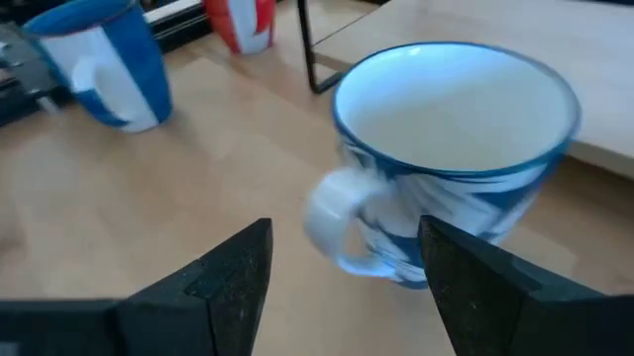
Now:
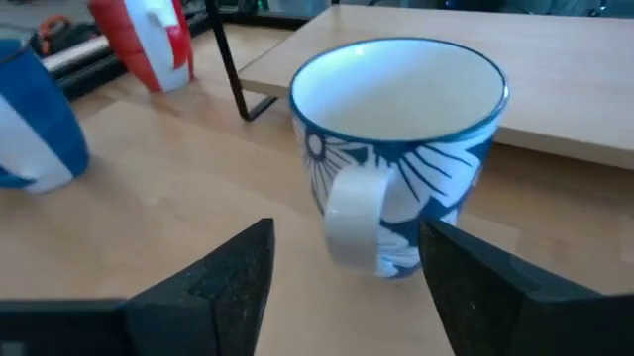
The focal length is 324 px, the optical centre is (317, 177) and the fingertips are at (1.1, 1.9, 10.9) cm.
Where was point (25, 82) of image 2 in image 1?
[130, 35]
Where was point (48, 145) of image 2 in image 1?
[141, 93]
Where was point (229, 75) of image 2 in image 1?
[305, 47]
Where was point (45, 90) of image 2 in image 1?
[144, 43]
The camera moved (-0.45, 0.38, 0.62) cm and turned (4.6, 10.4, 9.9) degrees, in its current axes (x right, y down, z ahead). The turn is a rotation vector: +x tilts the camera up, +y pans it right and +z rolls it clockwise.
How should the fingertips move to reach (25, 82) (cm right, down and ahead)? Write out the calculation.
Match in image 1: (130, 35)
Lens distortion: small
Without the rotation = (130, 35) rotated by (-4.6, -10.4, -9.9) degrees = (26, 90)
Parallax in y = 90 - 82 = 8 px, too small to triangulate
Estimated depth ≈ 22.2 cm
Right of the camera ≈ -20.3 cm
Down from the camera ≈ -6.6 cm
From the fingertips = (right, down, depth) - fingertips = (-20.3, -6.6, 22.2) - (1.1, 1.9, 10.9) = (-21.4, -8.5, 11.3) cm
Between the fingers? no
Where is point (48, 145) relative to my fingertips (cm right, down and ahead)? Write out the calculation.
Match in image 1: (141, 93)
Lens distortion: small
Without the rotation = (141, 93) rotated by (-4.6, -10.4, -9.9) degrees = (48, 151)
Parallax in y = 151 - 145 = 6 px, too small to triangulate
Estimated depth ≈ 24.4 cm
Right of the camera ≈ -20.6 cm
Down from the camera ≈ -2.5 cm
From the fingertips = (right, down, depth) - fingertips = (-20.6, -2.5, 24.4) - (1.1, 1.9, 10.9) = (-21.7, -4.4, 13.5) cm
Between the fingers? no
